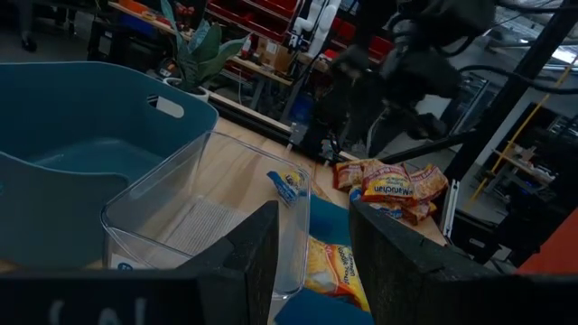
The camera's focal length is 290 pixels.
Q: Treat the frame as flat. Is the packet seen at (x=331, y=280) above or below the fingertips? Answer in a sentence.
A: The packet seen at (x=331, y=280) appears below the fingertips in the frame.
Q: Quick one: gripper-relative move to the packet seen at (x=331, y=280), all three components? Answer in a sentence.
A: My fingers reach the packet seen at (x=331, y=280) once I move 3.2 cm to the right, 16.0 cm down and 14.8 cm forward.
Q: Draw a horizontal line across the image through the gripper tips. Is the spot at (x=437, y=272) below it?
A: Yes.
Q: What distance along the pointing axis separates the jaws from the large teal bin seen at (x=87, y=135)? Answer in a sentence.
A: Depth-wise, along the approach, the large teal bin seen at (x=87, y=135) lies in front of the fingers by 31.6 cm.
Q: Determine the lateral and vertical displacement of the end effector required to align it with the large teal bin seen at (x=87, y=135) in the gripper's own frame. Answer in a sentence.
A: To center the large teal bin seen at (x=87, y=135) on the tool axis, the gripper moves 31.0 cm to the left and 4.8 cm down.
